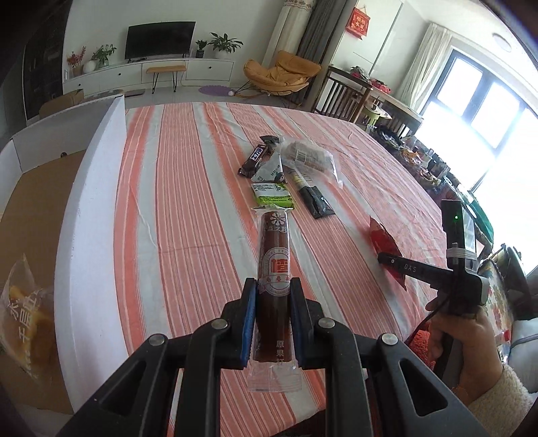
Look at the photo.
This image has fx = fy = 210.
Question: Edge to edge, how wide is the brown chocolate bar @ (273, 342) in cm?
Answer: 1.7 centimeters

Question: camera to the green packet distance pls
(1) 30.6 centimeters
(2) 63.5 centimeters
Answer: 1

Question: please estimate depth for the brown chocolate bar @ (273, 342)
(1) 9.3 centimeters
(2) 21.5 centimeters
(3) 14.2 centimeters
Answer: 1

